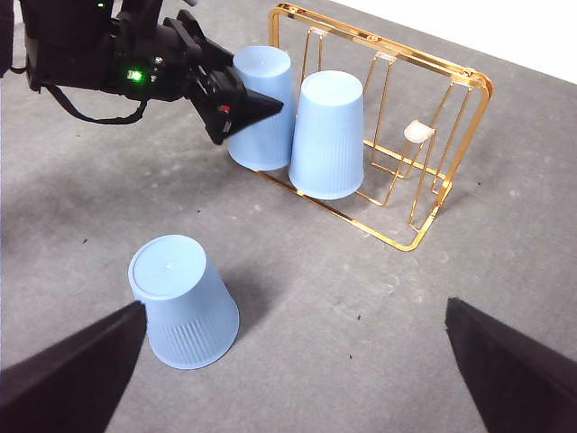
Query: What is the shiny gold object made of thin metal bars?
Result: It is a wire rack.
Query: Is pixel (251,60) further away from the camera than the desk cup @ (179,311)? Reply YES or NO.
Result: YES
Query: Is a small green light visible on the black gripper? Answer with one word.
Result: Yes
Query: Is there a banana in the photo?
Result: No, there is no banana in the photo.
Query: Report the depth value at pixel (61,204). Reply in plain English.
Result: It's roughly 18.7 inches from the lens.
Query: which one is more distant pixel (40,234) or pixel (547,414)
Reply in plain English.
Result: Farther: pixel (40,234)
